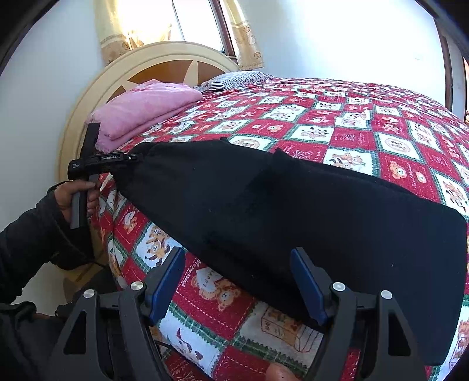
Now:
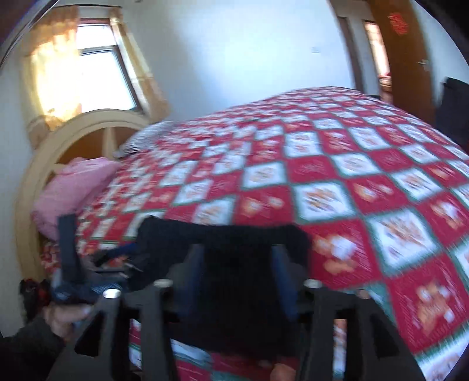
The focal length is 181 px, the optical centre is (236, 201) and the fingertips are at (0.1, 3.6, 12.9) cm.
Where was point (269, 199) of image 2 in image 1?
[413, 171]
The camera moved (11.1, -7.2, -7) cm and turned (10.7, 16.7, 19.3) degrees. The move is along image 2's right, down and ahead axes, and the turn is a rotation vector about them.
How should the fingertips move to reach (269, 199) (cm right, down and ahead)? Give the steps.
In image 1: (413, 171)
Lens distortion: too large to triangulate
Estimated depth ≈ 29.6 cm
Right of the camera = (x - centre x) × depth / focal length = (269 - 236) × 29.6 / 181 = 5.4 cm
Down from the camera = (y - centre y) × depth / focal length = (199 - 201) × 29.6 / 181 = -0.3 cm
From the fingertips = (right, down, depth) - fingertips = (5.4, -0.3, 29.6) - (0.1, 3.6, 12.9) = (5.3, -3.9, 16.7) cm
Between the fingers? no
